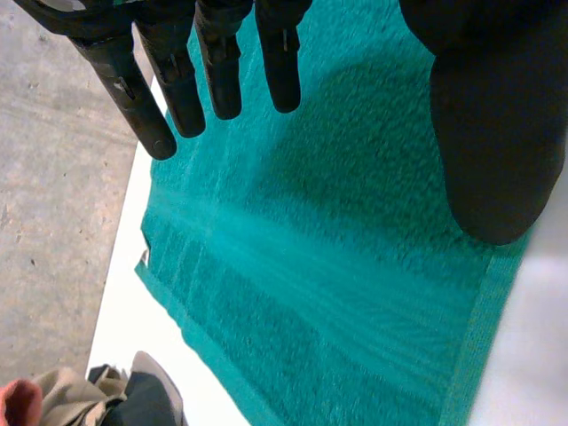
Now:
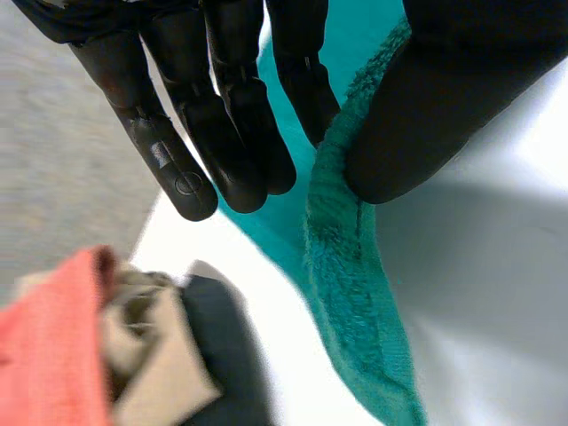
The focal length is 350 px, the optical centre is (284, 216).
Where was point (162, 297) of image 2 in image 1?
[87, 425]
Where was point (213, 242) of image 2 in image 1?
[151, 331]
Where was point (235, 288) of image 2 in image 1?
[171, 385]
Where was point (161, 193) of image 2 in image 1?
[109, 271]
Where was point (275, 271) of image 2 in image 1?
[199, 366]
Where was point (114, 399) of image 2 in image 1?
out of view
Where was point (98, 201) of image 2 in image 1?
[44, 296]
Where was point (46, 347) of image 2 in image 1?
out of view
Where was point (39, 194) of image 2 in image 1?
out of view
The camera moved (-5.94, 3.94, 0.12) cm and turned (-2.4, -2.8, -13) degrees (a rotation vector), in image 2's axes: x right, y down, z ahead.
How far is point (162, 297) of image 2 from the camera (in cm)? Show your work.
Same point in image 1: (87, 425)
Lens distortion: small
Corrected for the turn = (87, 425) rotated by (2.4, 2.8, 13) degrees = (75, 355)
Shift in x = 75 - 162 = -87 px
Pixels from centre = 75 - 284 = -209 px
Depth = (focal length * move right - pixels from centre * move ahead) / shift = (350 * (-5.94) - (-209) * 0.12) / (-87) = (-2079 - (-25.08)) / (-87) = -2053.92 / (-87) = 23.6 cm
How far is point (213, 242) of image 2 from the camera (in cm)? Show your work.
Same point in image 1: (151, 331)
Lens distortion: small
Corrected for the turn = (151, 331) rotated by (2.4, 2.8, 13) degrees = (151, 283)
Shift in x = 151 - 213 = -62 px
Pixels from centre = 151 - 284 = -133 px
Depth = (focal length * move right - pixels from centre * move ahead) / shift = (350 * (-5.94) - (-133) * 0.12) / (-62) = (-2079 - (-15.96)) / (-62) = -2063.04 / (-62) = 33.3 cm
